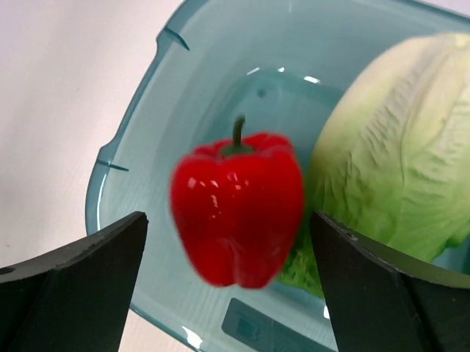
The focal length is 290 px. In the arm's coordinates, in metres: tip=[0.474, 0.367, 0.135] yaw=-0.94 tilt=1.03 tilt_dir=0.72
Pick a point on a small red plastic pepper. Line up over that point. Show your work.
Small red plastic pepper: pixel (236, 209)
Where the gripper would land: (227, 217)
Offset right in the image ≈ 0.007 m
Offset up in the image ≈ 0.003 m
Image right, in the arm's axes = (cos(yaw), sin(yaw)) = (cos(-0.94), sin(-0.94)) = (0.590, -0.808)
Image up, in the arm's axes = (-sin(yaw), cos(yaw)) = (0.808, 0.590)
Move = offset right × image right + offset up × image up = 0.007 × (0.590, -0.808) + 0.003 × (0.808, 0.590) = (0.007, -0.004) m
Goal = tip + move = (0.474, 0.367) + (0.007, -0.004) = (0.481, 0.363) m
Distance to move = √(0.007² + (-0.004)²) = 0.008 m
Lined up before the move (within 0.02 m)? 0.008 < 0.02, so yes
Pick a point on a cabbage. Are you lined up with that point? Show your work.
Cabbage: pixel (396, 169)
Where the gripper would land: (227, 217)
Offset right in the image ≈ 0.086 m
Offset up in the image ≈ 0.025 m
Image right, in the arm's axes = (cos(yaw), sin(yaw)) = (cos(-0.94), sin(-0.94)) = (0.590, -0.808)
Image up, in the arm's axes = (-sin(yaw), cos(yaw)) = (0.808, 0.590)
Move = offset right × image right + offset up × image up = 0.086 × (0.590, -0.808) + 0.025 × (0.808, 0.590) = (0.071, -0.055) m
Goal = tip + move = (0.474, 0.367) + (0.071, -0.055) = (0.545, 0.312) m
Distance to move = √(0.071² + (-0.055)²) = 0.090 m
Lined up (within 0.02 m)? 0.090 ≥ 0.02, so no
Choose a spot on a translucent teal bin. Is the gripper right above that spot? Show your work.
Translucent teal bin: pixel (143, 154)
Where the gripper would land: (227, 217)
Offset right in the image ≈ -0.068 m
Offset up in the image ≈ 0.046 m
Image right, in the arm's axes = (cos(yaw), sin(yaw)) = (cos(-0.94), sin(-0.94)) = (0.590, -0.808)
Image up, in the arm's axes = (-sin(yaw), cos(yaw)) = (0.808, 0.590)
Move = offset right × image right + offset up × image up = -0.068 × (0.590, -0.808) + 0.046 × (0.808, 0.590) = (-0.003, 0.082) m
Goal = tip + move = (0.474, 0.367) + (-0.003, 0.082) = (0.471, 0.449) m
Distance to move = √((-0.003)² + 0.082²) = 0.082 m
Lined up (within 0.02 m)? 0.082 ≥ 0.02, so no
